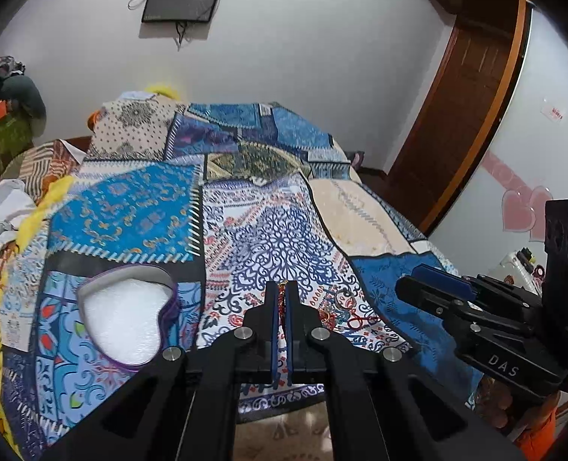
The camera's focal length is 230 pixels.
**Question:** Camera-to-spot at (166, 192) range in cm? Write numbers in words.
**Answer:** thirty-one centimetres

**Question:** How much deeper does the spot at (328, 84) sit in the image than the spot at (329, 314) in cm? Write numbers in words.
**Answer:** one hundred twenty-one centimetres

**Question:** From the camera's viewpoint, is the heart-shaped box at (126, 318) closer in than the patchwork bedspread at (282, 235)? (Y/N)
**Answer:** Y

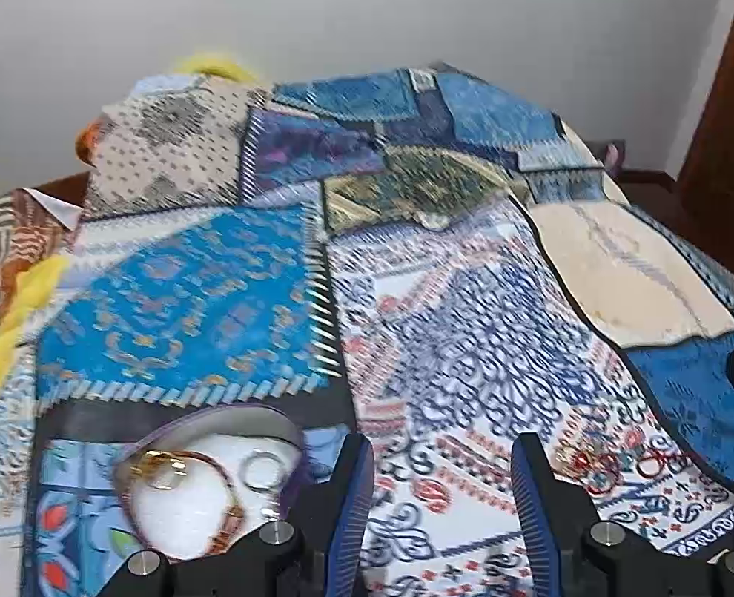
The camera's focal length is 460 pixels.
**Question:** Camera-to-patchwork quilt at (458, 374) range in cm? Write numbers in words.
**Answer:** twenty-two centimetres

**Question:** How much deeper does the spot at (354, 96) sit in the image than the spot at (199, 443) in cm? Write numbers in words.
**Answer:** fifty-six centimetres

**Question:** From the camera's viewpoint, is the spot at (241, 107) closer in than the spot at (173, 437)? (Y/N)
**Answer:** N

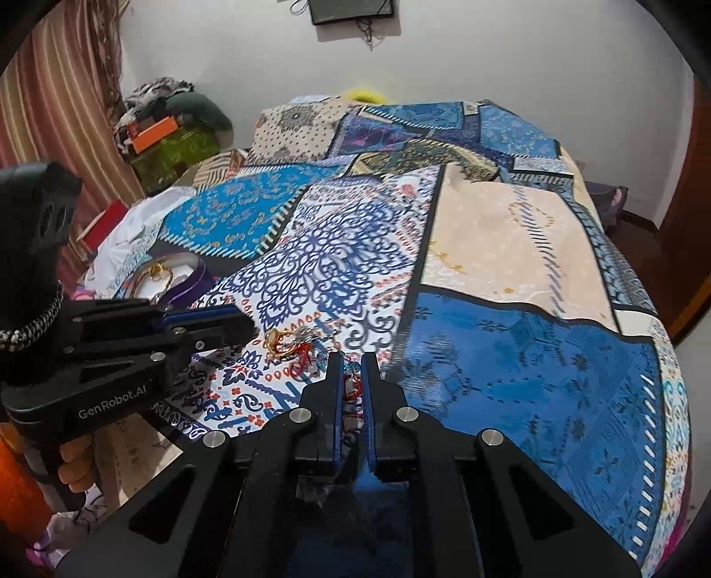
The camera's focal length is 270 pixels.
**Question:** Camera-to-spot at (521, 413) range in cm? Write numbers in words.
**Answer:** ten centimetres

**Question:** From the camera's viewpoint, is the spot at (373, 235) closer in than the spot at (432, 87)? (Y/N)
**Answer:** Y

